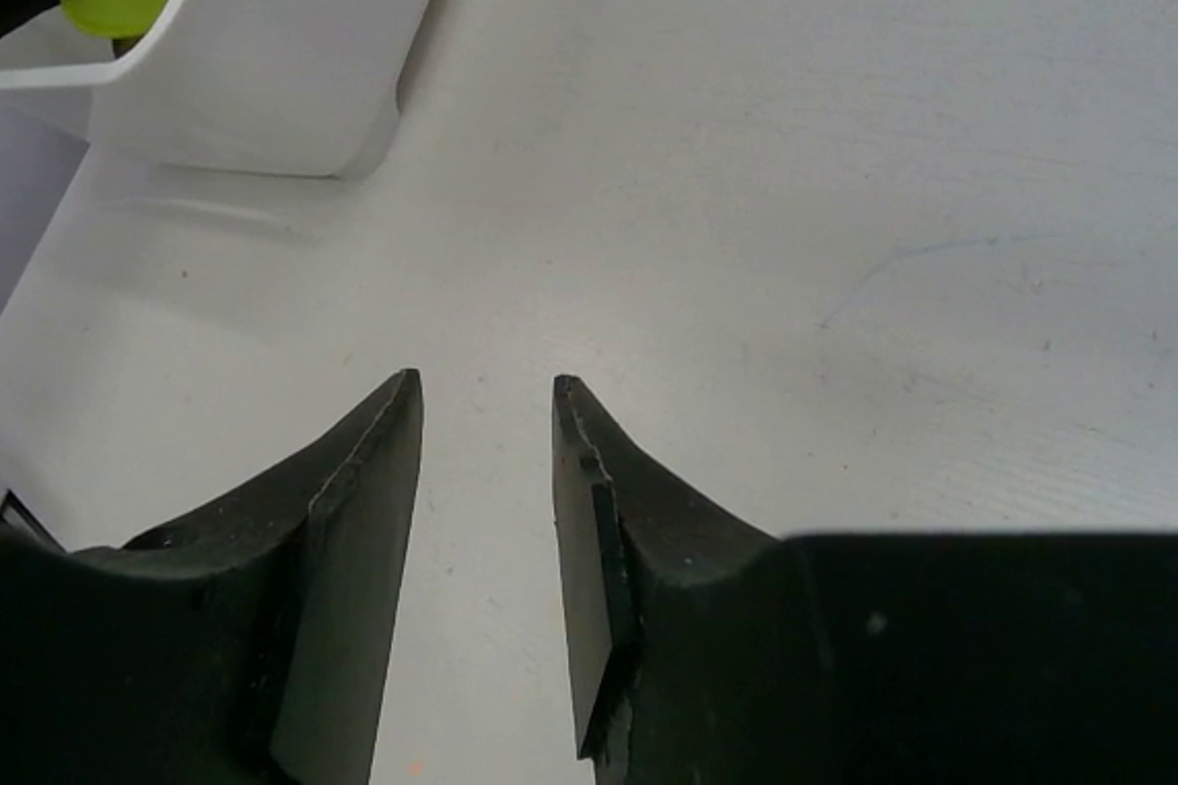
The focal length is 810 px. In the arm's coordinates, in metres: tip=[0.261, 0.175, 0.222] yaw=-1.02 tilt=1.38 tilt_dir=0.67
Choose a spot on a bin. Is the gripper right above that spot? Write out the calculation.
Bin: at (314, 3)
Spot straight below the gripper: (792, 552)
Error right in the picture ≈ -0.184 m
Error up in the picture ≈ 0.288 m
Picture right, in the arm's axes = (cos(yaw), sin(yaw)) = (cos(-1.02), sin(-1.02)) = (0.523, -0.852)
Picture up, in the arm's axes = (-sin(yaw), cos(yaw)) = (0.852, 0.523)
Move = error right × picture right + error up × picture up = -0.184 × (0.523, -0.852) + 0.288 × (0.852, 0.523) = (0.149, 0.307) m
Target = tip + move = (0.261, 0.175) + (0.149, 0.307) = (0.410, 0.482) m
Distance to move = √(0.149² + 0.307²) = 0.341 m
Lined up (within 0.02 m)? 0.341 ≥ 0.02, so no
